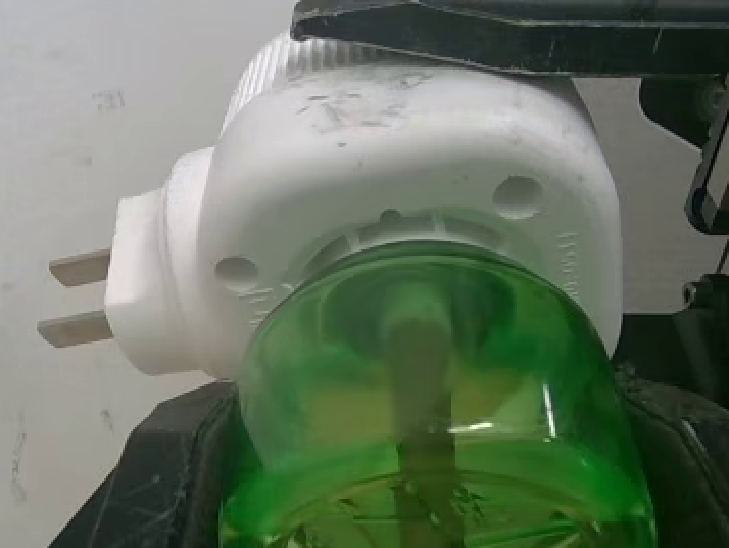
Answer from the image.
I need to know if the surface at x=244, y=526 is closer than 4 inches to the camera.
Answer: yes
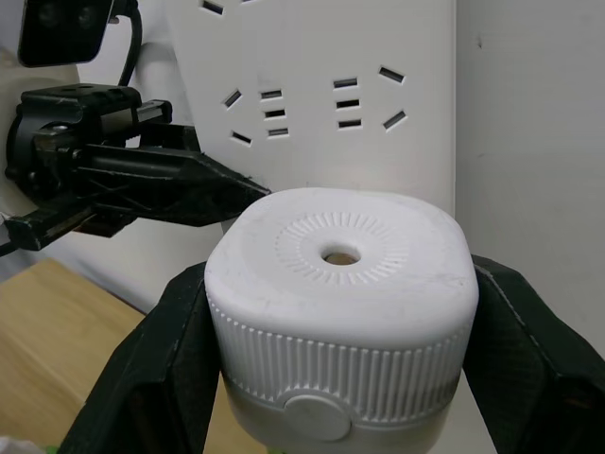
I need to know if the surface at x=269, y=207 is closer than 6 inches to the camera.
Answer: yes
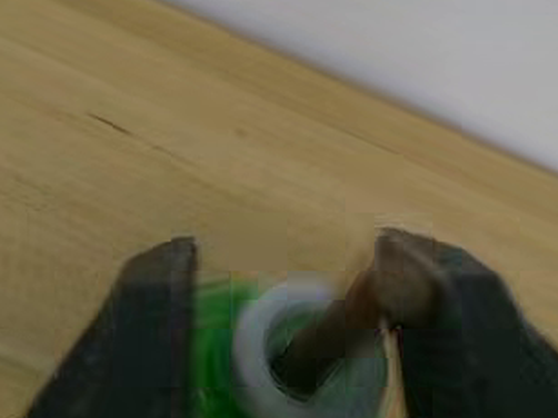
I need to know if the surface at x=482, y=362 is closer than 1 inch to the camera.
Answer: no
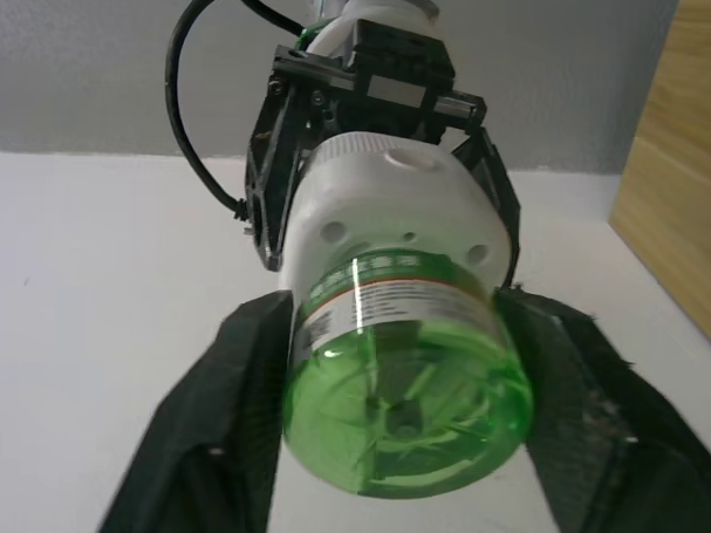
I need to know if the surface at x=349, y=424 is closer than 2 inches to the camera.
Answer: no
